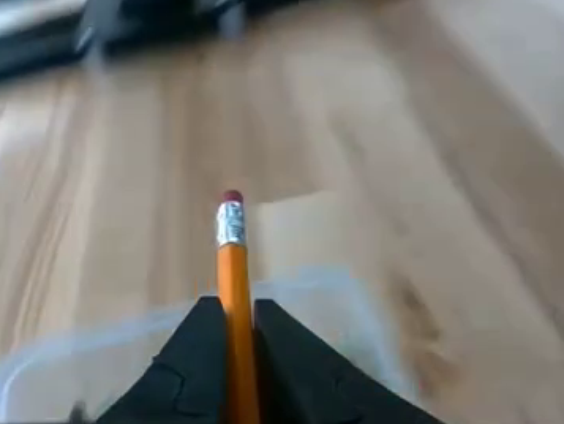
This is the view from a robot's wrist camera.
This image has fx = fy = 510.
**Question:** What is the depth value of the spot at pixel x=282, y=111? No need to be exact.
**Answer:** 30 centimeters, roughly.

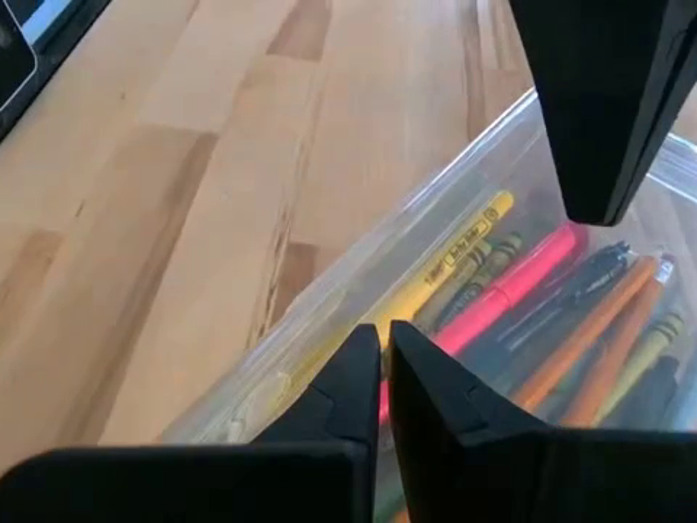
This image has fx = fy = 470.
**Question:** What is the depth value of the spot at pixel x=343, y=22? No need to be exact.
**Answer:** 35 centimeters, roughly.

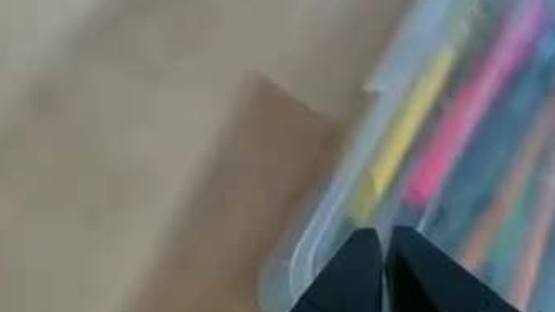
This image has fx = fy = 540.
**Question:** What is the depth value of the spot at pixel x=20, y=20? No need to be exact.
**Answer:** 15 centimeters, roughly.

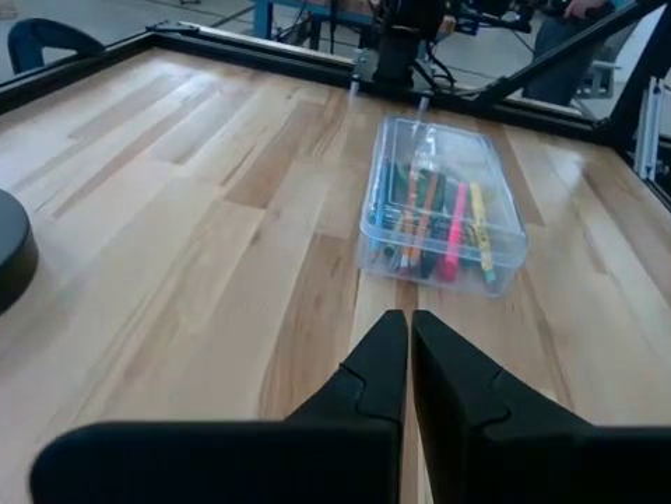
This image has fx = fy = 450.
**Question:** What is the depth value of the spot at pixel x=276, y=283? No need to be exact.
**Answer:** 32 centimeters, roughly.

